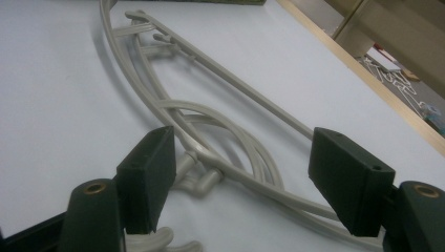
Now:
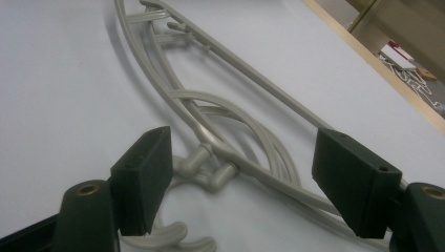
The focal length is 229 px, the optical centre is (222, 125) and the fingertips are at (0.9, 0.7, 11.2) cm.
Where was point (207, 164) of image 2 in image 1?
[193, 170]
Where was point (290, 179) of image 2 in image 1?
[273, 183]
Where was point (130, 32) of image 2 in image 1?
[116, 44]
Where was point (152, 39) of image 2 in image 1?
[138, 51]
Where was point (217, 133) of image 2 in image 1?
[202, 141]
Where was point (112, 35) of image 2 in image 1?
[99, 48]
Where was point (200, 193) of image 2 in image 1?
[186, 199]
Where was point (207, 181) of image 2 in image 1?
[192, 187]
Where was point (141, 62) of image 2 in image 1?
[127, 74]
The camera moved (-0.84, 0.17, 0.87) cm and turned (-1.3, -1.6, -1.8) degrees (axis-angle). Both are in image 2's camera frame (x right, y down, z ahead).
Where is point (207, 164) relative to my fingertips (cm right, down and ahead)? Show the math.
In image 1: (193, 170)
Lens distortion: small
Without the rotation = (193, 170) rotated by (1.3, 1.6, 1.8) degrees = (198, 164)
Parallax in x = 198 - 207 = -9 px, too small to triangulate
Estimated depth ≈ 19.4 cm
Right of the camera = (x - centre x) × depth / focal length = (207 - 222) × 19.4 / 229 = -1.3 cm
Down from the camera = (y - centre y) × depth / focal length = (164 - 125) × 19.4 / 229 = 3.3 cm
Offset = (right, down, depth) - fingertips = (-1.3, 3.3, 19.4) - (0.9, 0.7, 11.2) = (-2.2, 2.6, 8.2) cm
If I closed now, would that point be between the fingertips? no
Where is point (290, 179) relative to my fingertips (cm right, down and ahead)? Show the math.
In image 1: (273, 183)
Lens distortion: small
Without the rotation = (273, 183) rotated by (1.3, 1.6, 1.8) degrees = (278, 180)
Parallax in x = 278 - 290 = -12 px
Pixels from centre = 278 - 222 = 56 px
Depth = (focal length × move right - pixels from centre × move ahead) / parallax = (229 × (-0.84) - 56 × 0.87) / (-12) = (-192.36 - 48.72) / (-12) = -241.08 / (-12) = 20.1 cm
Right of the camera = (x - centre x) × depth / focal length = (290 - 222) × 20.1 / 229 = 6.0 cm
Down from the camera = (y - centre y) × depth / focal length = (179 - 125) × 20.1 / 229 = 4.7 cm
Offset = (right, down, depth) - fingertips = (6.0, 4.7, 20.1) - (0.9, 0.7, 11.2) = (5.1, 4.0, 8.9) cm
If I closed now, would that point be between the fingertips? no
